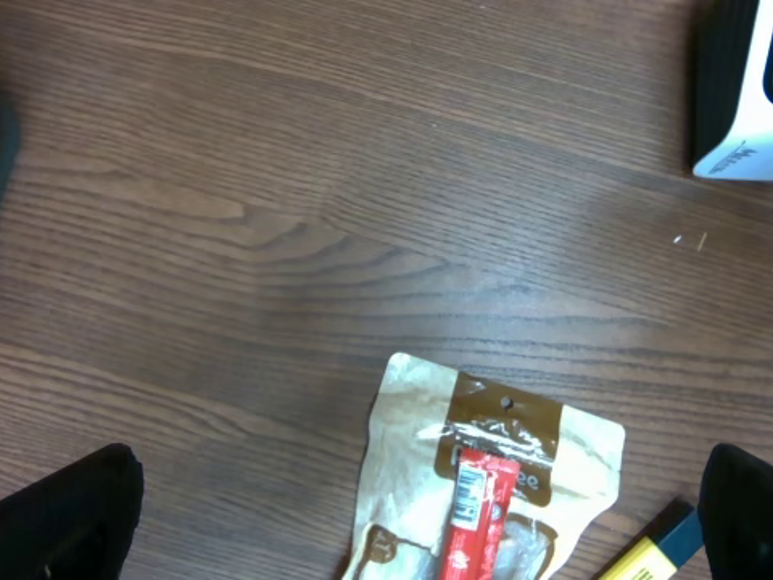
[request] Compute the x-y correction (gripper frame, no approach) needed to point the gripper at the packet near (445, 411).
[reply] right 19 mm, down 132 mm
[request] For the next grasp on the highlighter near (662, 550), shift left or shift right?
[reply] right
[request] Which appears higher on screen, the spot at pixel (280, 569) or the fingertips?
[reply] the fingertips
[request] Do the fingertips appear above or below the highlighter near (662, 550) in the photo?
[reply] above
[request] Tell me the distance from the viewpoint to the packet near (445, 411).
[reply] around 315 mm
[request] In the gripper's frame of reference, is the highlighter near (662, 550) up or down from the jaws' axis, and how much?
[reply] down 205 mm
